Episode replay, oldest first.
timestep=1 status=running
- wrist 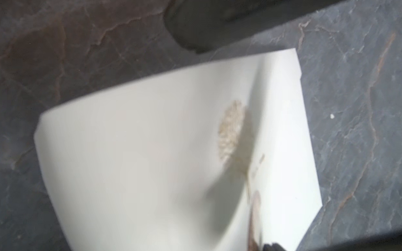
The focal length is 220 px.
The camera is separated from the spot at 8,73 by 7.5 centimeters.
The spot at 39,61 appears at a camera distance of 8.1 centimeters.
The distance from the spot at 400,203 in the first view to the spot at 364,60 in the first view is 13.3 centimeters.
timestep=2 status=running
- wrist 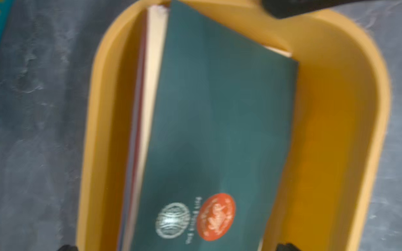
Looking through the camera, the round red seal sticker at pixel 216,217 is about 13.6 centimeters away.
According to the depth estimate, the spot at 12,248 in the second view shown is 19.1 centimeters from the camera.
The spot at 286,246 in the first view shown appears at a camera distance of 14.9 centimeters.
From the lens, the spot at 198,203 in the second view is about 12.8 centimeters away.
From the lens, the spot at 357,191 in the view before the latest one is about 19.2 centimeters away.
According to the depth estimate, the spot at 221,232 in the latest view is 14.0 centimeters from the camera.
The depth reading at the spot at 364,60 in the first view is 20.3 centimeters.
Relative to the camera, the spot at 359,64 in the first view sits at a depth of 19.9 centimeters.
